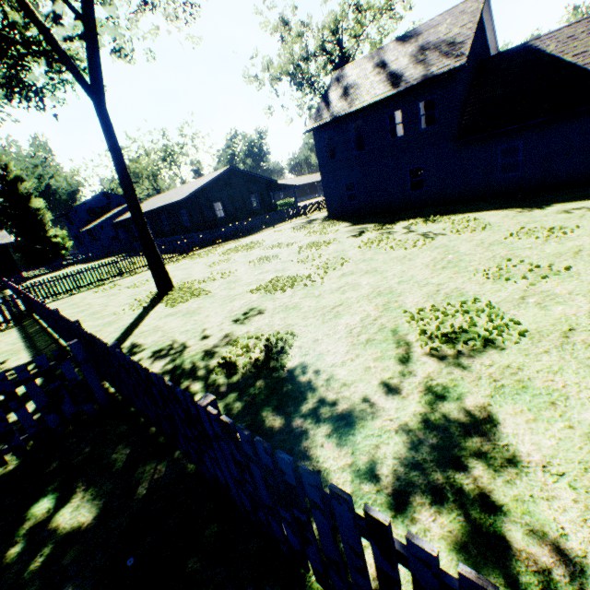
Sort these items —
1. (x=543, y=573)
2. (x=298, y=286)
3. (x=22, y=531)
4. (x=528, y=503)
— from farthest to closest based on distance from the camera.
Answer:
(x=298, y=286) → (x=22, y=531) → (x=528, y=503) → (x=543, y=573)

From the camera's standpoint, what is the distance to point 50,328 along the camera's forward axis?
11.1m

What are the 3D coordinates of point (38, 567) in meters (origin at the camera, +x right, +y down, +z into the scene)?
(-2.38, 2.53, 2.73)

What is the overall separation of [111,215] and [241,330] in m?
46.6

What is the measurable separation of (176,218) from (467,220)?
28704mm

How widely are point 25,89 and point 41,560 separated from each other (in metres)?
14.0

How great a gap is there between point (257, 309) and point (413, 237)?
7.42 m

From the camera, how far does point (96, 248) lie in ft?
160

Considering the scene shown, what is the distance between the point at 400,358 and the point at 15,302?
54.6 feet

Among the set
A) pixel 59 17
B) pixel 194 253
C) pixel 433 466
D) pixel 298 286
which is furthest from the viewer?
pixel 194 253

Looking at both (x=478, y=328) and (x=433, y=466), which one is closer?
(x=433, y=466)

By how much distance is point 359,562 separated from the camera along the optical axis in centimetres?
156

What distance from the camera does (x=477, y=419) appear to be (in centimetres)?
317

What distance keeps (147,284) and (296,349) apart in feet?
41.2

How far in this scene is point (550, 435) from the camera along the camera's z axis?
2.82 metres

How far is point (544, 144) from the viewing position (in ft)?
48.4

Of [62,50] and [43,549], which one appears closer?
[43,549]

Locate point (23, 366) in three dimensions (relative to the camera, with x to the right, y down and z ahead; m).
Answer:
(-3.83, 1.01, 4.16)

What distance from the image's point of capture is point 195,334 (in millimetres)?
7285

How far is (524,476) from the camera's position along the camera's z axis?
2537 millimetres

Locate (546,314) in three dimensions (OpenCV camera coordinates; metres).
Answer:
(4.02, 0.32, 4.72)

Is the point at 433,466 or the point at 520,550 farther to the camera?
the point at 433,466

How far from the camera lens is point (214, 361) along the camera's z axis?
573 cm
